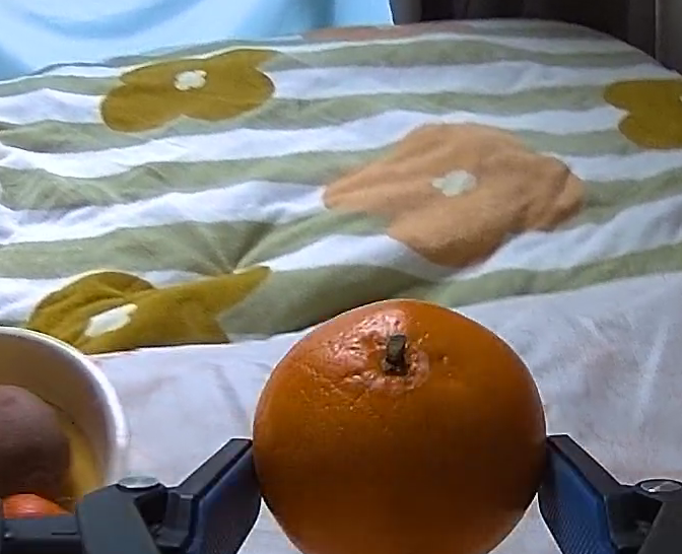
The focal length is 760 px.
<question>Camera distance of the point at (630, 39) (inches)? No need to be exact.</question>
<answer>55 inches.</answer>
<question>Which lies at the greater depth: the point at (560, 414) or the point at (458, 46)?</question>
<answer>The point at (458, 46).</answer>
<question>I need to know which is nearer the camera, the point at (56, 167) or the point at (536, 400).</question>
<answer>The point at (536, 400).</answer>
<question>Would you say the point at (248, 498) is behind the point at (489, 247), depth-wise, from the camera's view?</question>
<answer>No.</answer>
